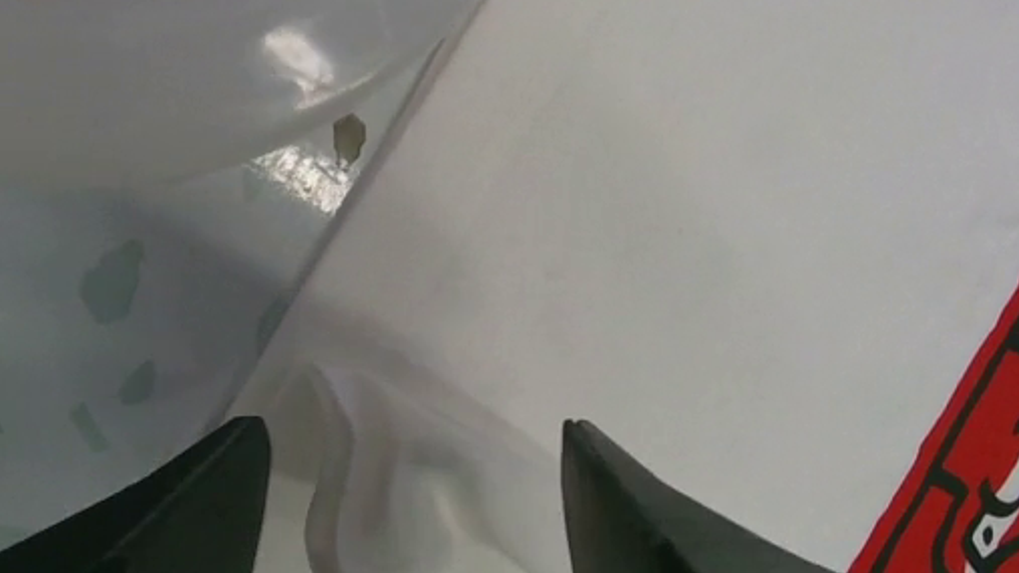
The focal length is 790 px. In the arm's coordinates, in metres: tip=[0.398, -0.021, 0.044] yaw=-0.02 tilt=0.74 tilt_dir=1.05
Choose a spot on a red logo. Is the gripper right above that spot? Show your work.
Red logo: pixel (979, 529)
Spot straight below the gripper: (363, 391)
Gap right in the picture ≈ 0.250 m
Gap up in the picture ≈ -0.090 m
Picture right, in the arm's axes = (cos(yaw), sin(yaw)) = (cos(-0.02), sin(-0.02)) = (1.000, -0.020)
Picture up, in the arm's axes = (-sin(yaw), cos(yaw)) = (0.020, 1.000)
Move = gap right * picture right + gap up * picture up = 0.250 * (1.000, -0.020) + (-0.090) * (0.020, 1.000) = (0.248, -0.095) m
New position = tip + move = (0.398, -0.021) + (0.248, -0.095) = (0.646, -0.116) m
Length of the move = sqrt(0.248^2 + (-0.095)^2) = 0.266 m
Lined up (within 0.02 m)? 0.266 >= 0.02, so no
